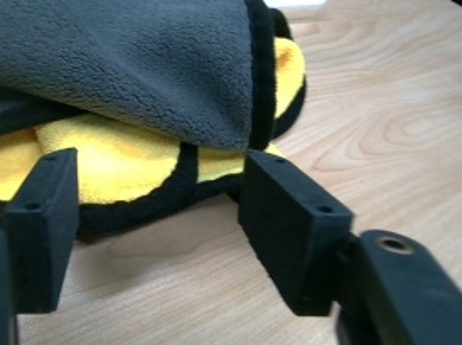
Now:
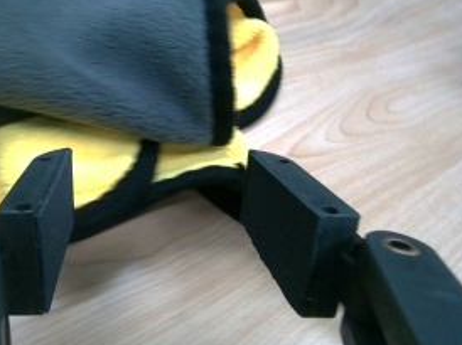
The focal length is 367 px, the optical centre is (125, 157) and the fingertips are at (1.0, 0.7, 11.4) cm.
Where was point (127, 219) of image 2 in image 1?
[167, 217]
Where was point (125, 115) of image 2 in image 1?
[173, 118]
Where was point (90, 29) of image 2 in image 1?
[142, 37]
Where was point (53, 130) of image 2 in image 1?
[101, 128]
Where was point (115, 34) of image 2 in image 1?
[166, 43]
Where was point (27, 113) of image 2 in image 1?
[80, 110]
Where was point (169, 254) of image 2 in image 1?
[204, 252]
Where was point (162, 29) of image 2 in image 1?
[210, 41]
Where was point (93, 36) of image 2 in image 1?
[145, 43]
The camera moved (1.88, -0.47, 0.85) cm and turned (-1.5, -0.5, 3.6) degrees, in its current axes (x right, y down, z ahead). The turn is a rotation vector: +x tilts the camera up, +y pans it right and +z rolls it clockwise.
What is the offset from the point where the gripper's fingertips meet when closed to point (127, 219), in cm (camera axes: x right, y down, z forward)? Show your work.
Match in image 1: (167, 217)
Lens distortion: small
Without the rotation = (167, 217) rotated by (1.5, 0.5, -3.6) degrees = (173, 204)
Parallax in x = 173 - 127 = 46 px
Pixels from centre = 173 - 125 = 48 px
Depth = (focal length * move right - pixels from centre * move ahead) / parallax = (367 * 1.88 - 48 * 0.85) / 46 = (689.96 - 40.8) / 46 = 649.16 / 46 = 14.1 cm
Right of the camera = (x - centre x) * depth / focal length = (127 - 125) * 14.1 / 367 = 0.1 cm
Down from the camera = (y - centre y) * depth / focal length = (219 - 157) * 14.1 / 367 = 2.4 cm
Offset = (right, down, depth) - fingertips = (0.1, 2.4, 14.1) - (1.0, 0.7, 11.4) = (-0.9, 1.7, 2.7) cm
Would closing now pinch that exact spot? no
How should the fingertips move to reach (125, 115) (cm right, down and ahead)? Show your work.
Match in image 1: (173, 118)
Lens distortion: small
Without the rotation = (173, 118) rotated by (1.5, 0.5, -3.6) degrees = (174, 105)
Parallax in x = 174 - 125 = 49 px
Pixels from centre = 174 - 125 = 49 px
Depth = (focal length * move right - pixels from centre * move ahead) / parallax = (367 * 1.88 - 49 * 0.85) / 49 = (689.96 - 41.65) / 49 = 648.31 / 49 = 13.2 cm
Right of the camera = (x - centre x) * depth / focal length = (125 - 125) * 13.2 / 367 = 0.0 cm
Down from the camera = (y - centre y) * depth / focal length = (115 - 157) * 13.2 / 367 = -1.5 cm
Offset = (right, down, depth) - fingertips = (0.0, -1.5, 13.2) - (1.0, 0.7, 11.4) = (-1.0, -2.2, 1.8) cm
Would closing now pinch that exact spot? no
